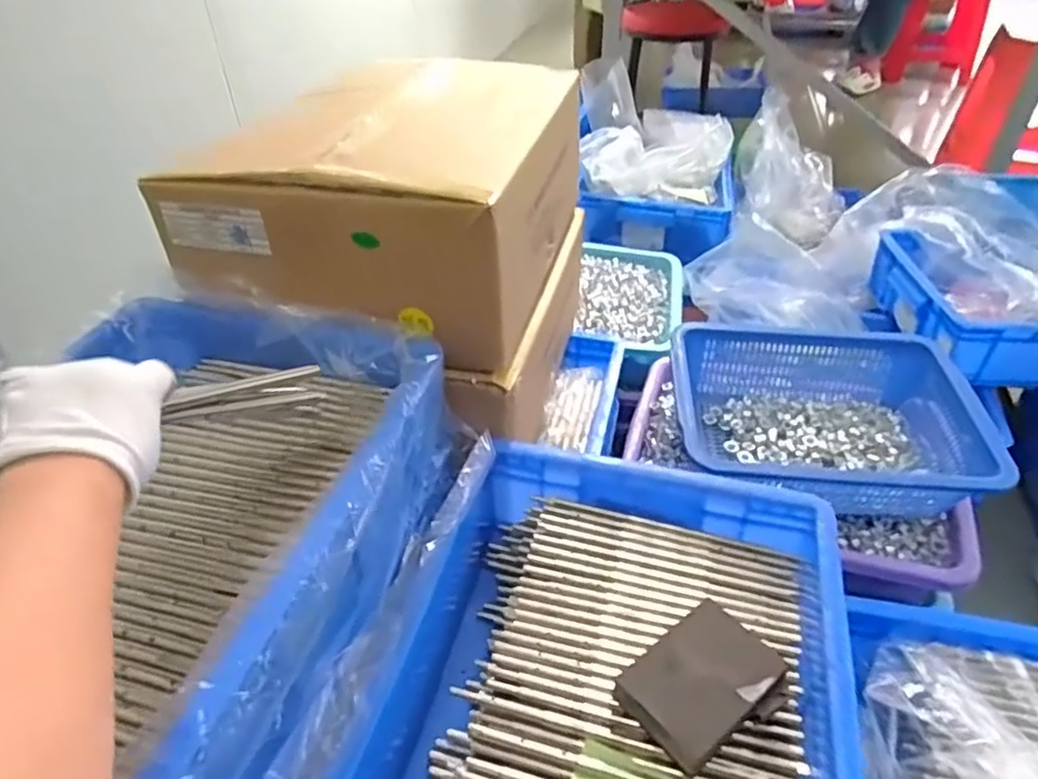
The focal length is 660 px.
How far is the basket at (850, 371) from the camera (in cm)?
73.3
